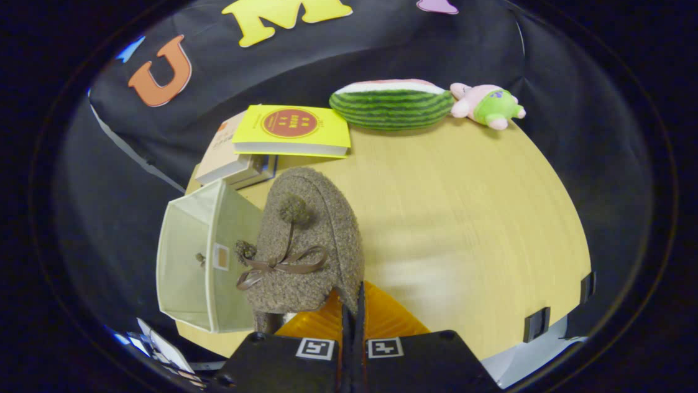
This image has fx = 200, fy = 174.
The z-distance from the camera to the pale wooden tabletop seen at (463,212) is 0.331 m.
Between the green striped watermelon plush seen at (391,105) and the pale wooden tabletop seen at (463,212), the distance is 0.286 m.
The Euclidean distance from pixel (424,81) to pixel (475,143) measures 0.208 m.
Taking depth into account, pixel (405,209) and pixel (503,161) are 0.277 m apart.
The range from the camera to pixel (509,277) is 0.242 m.
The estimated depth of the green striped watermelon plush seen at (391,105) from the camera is 0.384 m.
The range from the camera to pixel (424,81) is 0.373 m.
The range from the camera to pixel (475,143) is 0.409 m.
